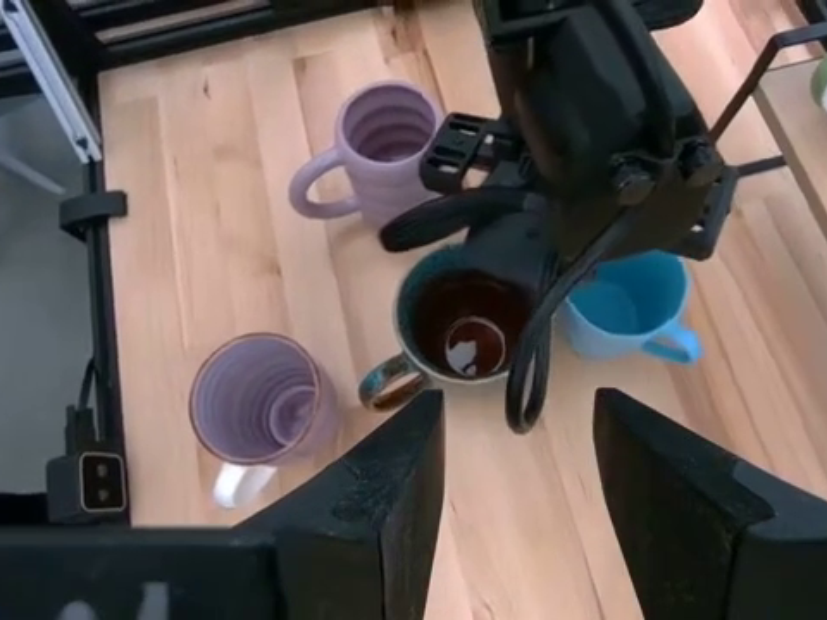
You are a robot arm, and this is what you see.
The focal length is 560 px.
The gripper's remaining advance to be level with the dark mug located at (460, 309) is 13 inches.
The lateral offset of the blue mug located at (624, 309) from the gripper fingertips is 5 inches right.
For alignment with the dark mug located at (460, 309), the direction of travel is left.
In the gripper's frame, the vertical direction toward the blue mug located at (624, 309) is down.
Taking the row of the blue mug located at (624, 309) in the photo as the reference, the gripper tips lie below it.
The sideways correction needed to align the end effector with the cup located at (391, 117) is 3 inches left.
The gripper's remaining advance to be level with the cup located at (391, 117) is 15 inches.
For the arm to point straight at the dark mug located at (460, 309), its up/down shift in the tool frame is 4 inches down.
